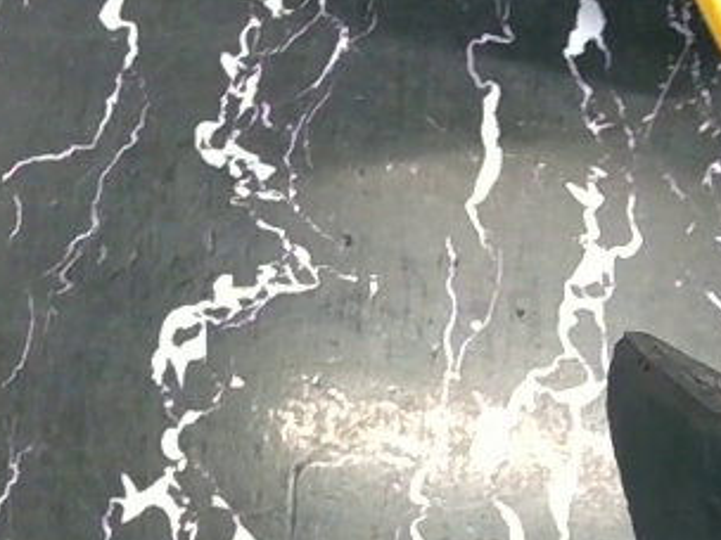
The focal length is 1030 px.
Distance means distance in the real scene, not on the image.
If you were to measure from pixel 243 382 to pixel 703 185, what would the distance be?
0.594 ft

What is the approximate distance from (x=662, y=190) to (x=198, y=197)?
0.167 meters

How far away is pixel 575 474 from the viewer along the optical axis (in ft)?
1.117

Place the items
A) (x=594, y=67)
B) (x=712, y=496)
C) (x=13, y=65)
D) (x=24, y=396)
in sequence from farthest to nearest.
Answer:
(x=594, y=67) → (x=13, y=65) → (x=24, y=396) → (x=712, y=496)

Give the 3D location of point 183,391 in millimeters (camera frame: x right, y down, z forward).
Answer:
(-58, 39, 332)

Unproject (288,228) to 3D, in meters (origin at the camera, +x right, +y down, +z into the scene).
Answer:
(-0.025, -0.014, 0.353)

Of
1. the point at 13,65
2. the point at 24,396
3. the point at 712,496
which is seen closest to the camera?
the point at 712,496

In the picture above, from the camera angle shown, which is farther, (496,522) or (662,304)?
(662,304)

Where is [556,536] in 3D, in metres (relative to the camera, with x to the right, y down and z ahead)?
(0.062, 0.085, 0.334)

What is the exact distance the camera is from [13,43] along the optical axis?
359mm

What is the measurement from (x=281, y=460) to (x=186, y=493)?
0.032 m

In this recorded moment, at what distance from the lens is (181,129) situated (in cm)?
35.8

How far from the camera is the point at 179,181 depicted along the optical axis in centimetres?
35.2

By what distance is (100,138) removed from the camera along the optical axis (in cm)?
35.3

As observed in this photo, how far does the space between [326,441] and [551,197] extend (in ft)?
0.389

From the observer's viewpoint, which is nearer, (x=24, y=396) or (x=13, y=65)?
(x=24, y=396)

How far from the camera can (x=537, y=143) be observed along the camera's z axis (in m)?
0.374

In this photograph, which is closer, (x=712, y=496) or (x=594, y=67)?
(x=712, y=496)

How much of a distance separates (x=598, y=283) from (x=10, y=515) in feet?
0.685

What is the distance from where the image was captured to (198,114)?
36.0 centimetres

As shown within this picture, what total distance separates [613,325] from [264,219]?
0.125 meters

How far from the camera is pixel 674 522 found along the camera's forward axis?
128 mm

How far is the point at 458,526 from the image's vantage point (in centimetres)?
33.1
